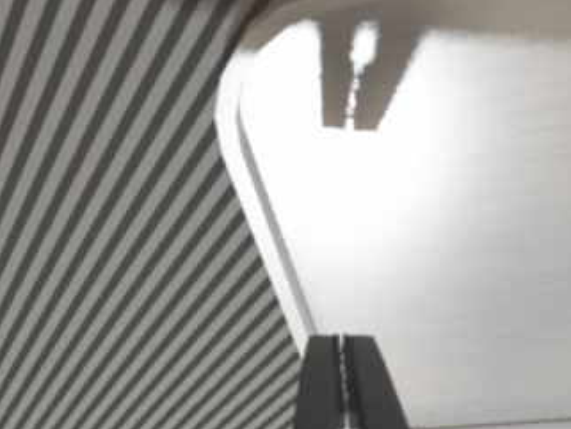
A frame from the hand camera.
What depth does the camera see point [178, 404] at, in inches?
10.6 in

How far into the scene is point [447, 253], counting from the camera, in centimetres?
19.1 cm

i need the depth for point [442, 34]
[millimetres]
142 mm

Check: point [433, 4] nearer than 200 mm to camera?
Yep

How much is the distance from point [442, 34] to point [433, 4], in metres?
0.009 m

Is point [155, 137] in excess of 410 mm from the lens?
Nope

